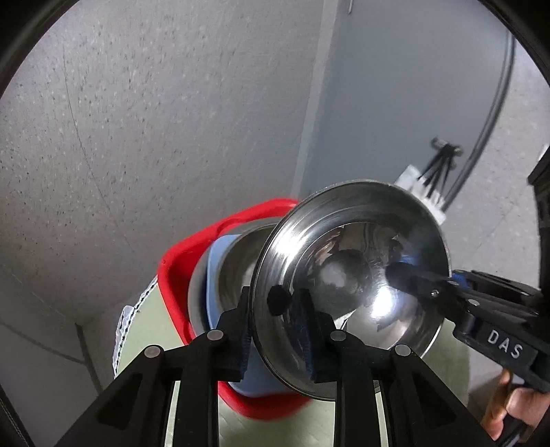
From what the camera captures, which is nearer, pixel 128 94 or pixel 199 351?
pixel 199 351

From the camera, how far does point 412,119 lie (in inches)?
22.95

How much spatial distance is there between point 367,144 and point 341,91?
26.1 centimetres

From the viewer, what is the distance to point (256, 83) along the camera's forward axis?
24.94 inches

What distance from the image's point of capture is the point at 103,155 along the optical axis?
0.436 metres

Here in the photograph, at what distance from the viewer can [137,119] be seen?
1.479ft

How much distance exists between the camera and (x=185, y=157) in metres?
0.677

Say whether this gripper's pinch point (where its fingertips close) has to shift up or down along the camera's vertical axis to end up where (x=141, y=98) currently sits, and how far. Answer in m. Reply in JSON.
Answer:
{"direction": "up", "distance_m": 0.403}

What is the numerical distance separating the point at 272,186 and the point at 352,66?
717 millimetres

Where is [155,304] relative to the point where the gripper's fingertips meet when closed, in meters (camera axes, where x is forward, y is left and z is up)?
(0.126, 0.170, -0.068)

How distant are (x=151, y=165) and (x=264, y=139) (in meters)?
0.478

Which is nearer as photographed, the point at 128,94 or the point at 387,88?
the point at 128,94

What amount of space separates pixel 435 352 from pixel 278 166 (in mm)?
978

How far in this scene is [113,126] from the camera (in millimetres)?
407

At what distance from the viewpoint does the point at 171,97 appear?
1.574 ft

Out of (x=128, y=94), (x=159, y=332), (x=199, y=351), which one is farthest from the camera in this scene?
(x=128, y=94)

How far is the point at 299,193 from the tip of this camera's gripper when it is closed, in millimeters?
1182

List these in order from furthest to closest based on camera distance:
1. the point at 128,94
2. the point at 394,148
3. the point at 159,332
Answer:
the point at 394,148 → the point at 128,94 → the point at 159,332

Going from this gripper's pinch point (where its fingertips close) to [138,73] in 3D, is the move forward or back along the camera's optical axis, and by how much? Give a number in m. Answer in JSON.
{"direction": "forward", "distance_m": 0.220}

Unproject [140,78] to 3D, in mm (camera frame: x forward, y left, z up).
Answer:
(367, 357, 406)

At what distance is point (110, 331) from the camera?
0.842 m

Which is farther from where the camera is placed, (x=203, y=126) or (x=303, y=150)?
(x=303, y=150)

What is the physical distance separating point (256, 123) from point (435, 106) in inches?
27.16

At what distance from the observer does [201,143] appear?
0.682 meters

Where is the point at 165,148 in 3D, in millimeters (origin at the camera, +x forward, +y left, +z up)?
(592, 360, 275)

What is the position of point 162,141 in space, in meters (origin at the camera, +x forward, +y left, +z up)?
(0.569, 0.360, 0.291)

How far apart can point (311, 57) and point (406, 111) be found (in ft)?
1.462
